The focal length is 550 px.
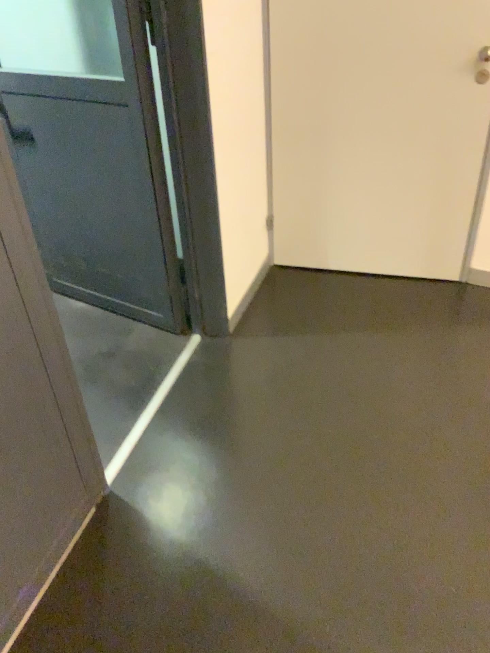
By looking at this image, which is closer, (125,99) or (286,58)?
(125,99)

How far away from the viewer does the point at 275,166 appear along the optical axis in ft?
8.50

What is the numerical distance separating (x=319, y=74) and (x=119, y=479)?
180 cm

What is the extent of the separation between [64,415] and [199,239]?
94cm

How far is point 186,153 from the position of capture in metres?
1.95

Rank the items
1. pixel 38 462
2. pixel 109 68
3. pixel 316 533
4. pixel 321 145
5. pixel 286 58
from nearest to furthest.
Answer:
pixel 38 462 < pixel 316 533 < pixel 109 68 < pixel 286 58 < pixel 321 145

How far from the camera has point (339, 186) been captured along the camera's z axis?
256cm

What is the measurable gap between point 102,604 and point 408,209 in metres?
2.02

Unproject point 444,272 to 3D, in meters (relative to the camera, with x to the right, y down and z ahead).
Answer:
(0.97, -0.23, 2.65)

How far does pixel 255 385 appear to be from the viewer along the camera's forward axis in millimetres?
2113

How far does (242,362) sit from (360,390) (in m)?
0.49

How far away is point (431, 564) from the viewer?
1.48 m

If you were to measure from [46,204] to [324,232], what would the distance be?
132 centimetres

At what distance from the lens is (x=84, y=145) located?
6.98 feet

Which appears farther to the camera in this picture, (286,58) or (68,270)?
(68,270)

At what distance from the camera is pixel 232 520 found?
1.62 m

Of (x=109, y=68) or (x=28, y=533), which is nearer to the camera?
(x=28, y=533)

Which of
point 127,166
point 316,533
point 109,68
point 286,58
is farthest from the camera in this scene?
point 286,58

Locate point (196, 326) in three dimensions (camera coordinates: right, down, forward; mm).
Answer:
(-208, 31, 2400)

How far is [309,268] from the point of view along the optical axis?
9.32 feet

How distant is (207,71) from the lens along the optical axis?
1.83m

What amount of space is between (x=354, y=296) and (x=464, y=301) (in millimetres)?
498

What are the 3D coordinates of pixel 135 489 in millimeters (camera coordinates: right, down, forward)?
(-343, 539, 1730)
